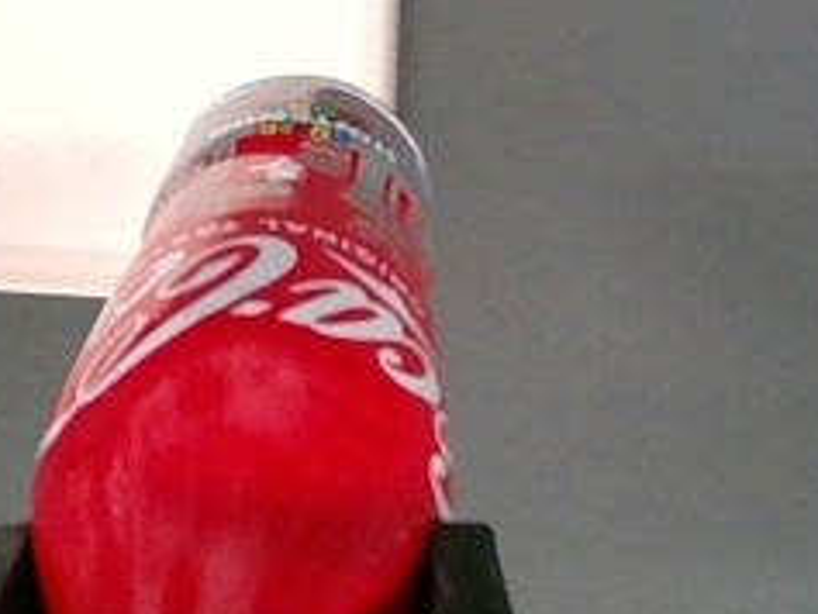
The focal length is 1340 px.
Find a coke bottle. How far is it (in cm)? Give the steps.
Location: (239, 494)
Opposite edges: (31, 505), (422, 554)
Size in pixels = √((422 − 31)² + (554 − 505)²) = 394 px
True size ≈ 4.3 cm
Depth = focal length × true size / size in pixels = 1340 × 4.3 / 394 = 14.6 cm
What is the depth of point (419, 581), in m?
0.140
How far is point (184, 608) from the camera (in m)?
0.124
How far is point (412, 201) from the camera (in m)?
0.220
